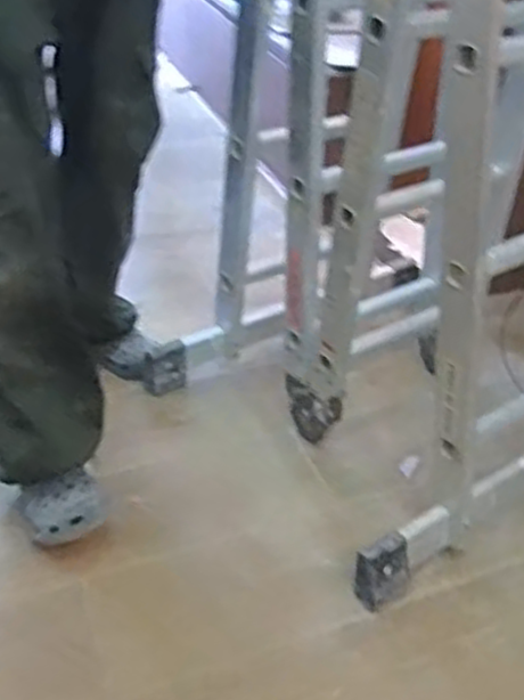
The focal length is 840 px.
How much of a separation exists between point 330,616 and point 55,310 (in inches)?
23.13

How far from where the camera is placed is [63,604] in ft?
3.943

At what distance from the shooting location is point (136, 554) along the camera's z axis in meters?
1.275

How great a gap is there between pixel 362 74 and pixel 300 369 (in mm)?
534

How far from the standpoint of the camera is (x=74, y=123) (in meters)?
1.297

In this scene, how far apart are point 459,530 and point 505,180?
561 millimetres

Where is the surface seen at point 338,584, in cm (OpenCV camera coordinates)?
(11.5, 33.4, 121.6)

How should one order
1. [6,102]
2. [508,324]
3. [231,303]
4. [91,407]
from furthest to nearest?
[508,324] > [231,303] > [91,407] > [6,102]

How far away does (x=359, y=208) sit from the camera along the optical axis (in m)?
1.170

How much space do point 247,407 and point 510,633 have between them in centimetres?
62.7

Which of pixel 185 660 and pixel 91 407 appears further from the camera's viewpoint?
pixel 91 407

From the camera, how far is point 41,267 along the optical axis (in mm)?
1228

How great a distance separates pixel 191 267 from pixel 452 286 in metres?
1.075

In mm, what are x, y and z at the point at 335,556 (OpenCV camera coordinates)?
(114, 306, 1260)

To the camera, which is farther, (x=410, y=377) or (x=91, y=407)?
(x=410, y=377)

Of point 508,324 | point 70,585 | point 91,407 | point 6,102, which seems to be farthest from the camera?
point 508,324

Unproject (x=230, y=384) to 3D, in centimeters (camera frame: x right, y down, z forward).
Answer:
(-5.3, 6.2, 159.8)

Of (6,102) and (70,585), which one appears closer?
(6,102)

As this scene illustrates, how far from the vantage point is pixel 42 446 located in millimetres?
1303

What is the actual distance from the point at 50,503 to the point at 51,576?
100 millimetres

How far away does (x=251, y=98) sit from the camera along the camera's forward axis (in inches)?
51.56

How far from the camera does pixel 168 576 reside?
1241 mm

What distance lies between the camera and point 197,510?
4.467 feet
